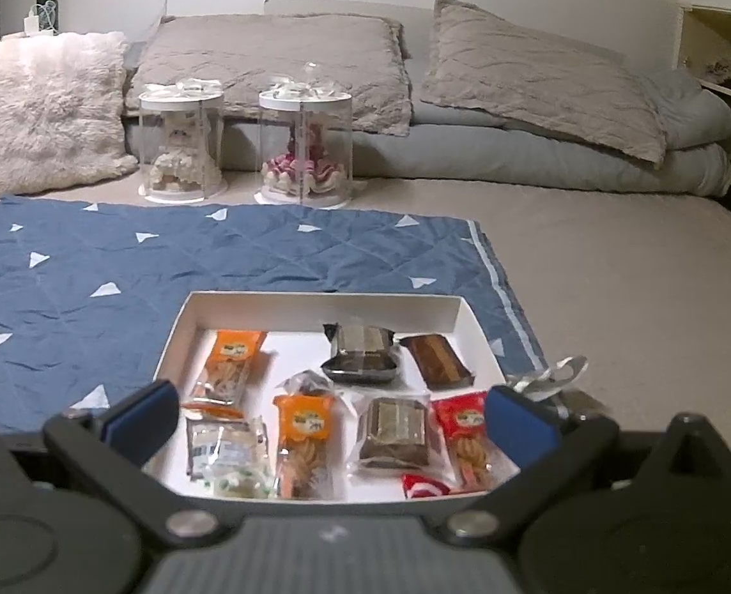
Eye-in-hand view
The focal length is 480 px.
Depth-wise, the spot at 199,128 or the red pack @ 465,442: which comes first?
The red pack @ 465,442
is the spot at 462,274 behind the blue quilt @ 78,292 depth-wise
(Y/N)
Y
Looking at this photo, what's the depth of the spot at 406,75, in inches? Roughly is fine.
44 in
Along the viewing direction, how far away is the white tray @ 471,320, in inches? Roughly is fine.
20 in
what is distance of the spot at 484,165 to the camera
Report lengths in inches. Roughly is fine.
43 in
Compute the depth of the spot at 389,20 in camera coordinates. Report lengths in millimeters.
1217 mm
